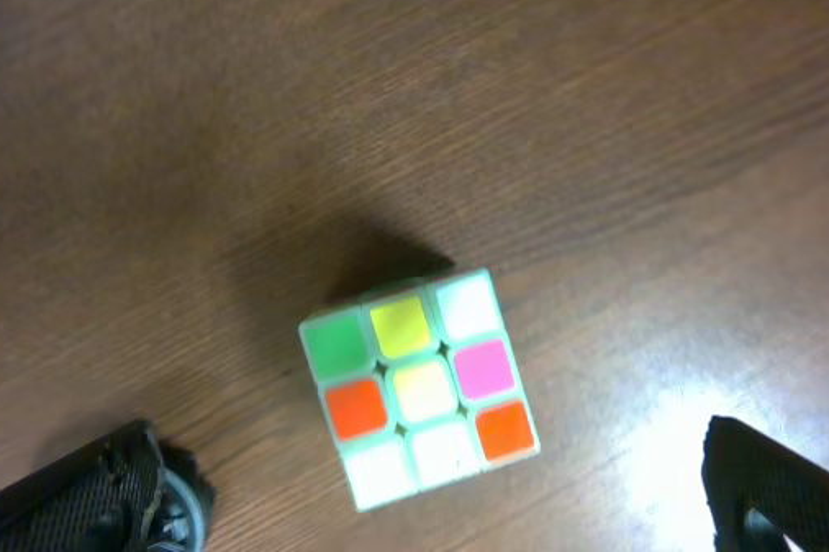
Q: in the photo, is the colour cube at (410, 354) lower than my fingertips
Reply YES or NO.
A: NO.
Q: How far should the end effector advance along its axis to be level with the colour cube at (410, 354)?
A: Approximately 53 millimetres.
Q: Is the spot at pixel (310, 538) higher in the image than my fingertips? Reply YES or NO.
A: NO.
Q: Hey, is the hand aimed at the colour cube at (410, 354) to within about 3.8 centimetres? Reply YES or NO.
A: YES
